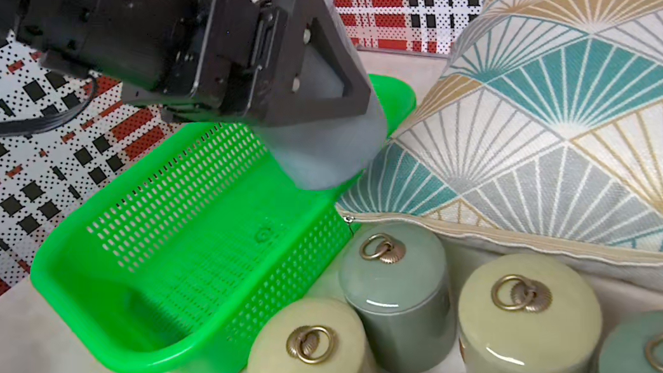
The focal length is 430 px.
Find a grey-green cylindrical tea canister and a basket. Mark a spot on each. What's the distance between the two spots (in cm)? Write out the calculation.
Grey-green cylindrical tea canister: at (393, 264), depth: about 30.1 cm
Basket: at (198, 243), depth: about 51.5 cm
Gap in the image plane: about 20.7 cm
Depth gap = 51.5 - 30.1 = 21.4 cm
Straight-line distance = sqrt(gap in the image plane^2 + depth gap^2) = sqrt(20.7^2 + 21.4^2) = 29.8 cm
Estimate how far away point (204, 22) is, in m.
0.183
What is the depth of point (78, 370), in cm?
43.3
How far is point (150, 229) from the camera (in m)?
0.506
